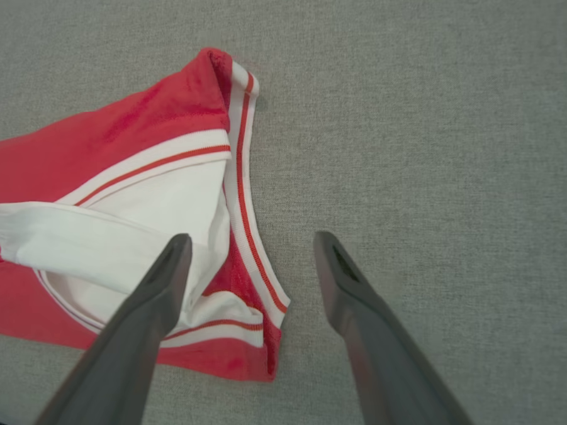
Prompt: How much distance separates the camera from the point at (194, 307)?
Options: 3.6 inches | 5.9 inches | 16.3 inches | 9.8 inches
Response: 5.9 inches

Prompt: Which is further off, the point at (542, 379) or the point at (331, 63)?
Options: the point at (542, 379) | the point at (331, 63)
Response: the point at (331, 63)

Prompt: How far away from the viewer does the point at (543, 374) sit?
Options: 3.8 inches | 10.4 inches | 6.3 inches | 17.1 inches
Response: 6.3 inches

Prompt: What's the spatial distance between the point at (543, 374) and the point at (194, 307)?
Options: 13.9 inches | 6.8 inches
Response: 6.8 inches

